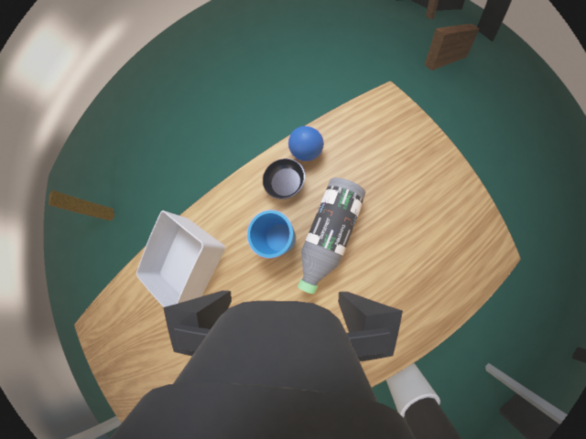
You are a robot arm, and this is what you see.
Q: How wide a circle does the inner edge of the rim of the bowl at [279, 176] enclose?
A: About 7.8 cm
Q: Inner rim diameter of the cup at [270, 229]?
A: About 6.4 cm
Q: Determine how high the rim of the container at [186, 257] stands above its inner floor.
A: About 7.5 cm
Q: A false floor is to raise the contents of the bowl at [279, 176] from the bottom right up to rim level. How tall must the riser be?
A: About 2.1 cm
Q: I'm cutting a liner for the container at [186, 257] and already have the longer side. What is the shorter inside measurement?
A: About 13.0 cm
